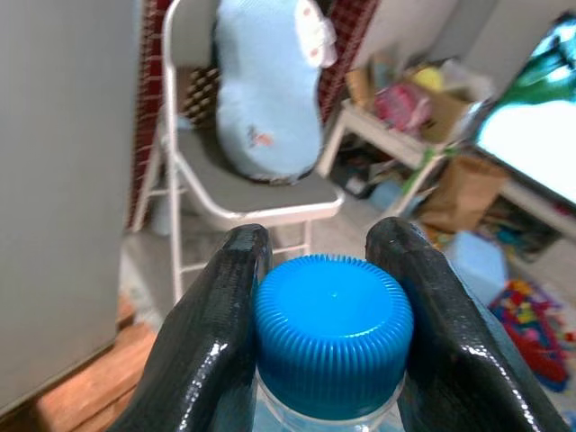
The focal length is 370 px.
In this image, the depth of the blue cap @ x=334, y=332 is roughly 2.4 inches.
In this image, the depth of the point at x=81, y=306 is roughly 20.6 inches.
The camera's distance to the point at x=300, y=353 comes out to 2.4 inches.
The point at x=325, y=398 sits 2.4 inches from the camera.
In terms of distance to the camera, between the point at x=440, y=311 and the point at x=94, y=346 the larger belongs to the point at x=94, y=346.
